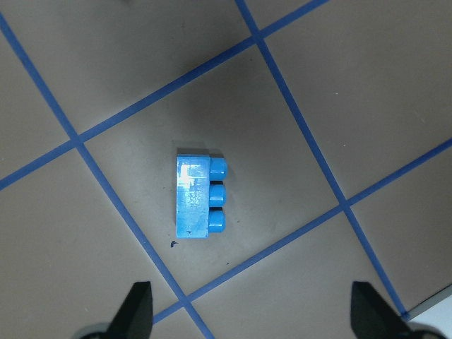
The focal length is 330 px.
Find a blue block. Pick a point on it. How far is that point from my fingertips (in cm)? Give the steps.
Where the fingertips would meet: at (253, 288), depth ≈ 16.0 cm
Blue block: at (198, 195), depth ≈ 37.0 cm
Ahead = object depth - fingertip depth = 37.0 - 16.0 = 21.0 cm
Right of the fingertips ≈ -4.5 cm
Down from the fingertips ≈ -2.9 cm
Total distance = √(ahead² + right² + down²) = √(21.0² + (-4.5)² + (-2.9)²) = 21.7 cm
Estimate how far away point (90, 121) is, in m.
0.374
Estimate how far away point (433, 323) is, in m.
0.454
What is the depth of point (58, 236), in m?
0.390
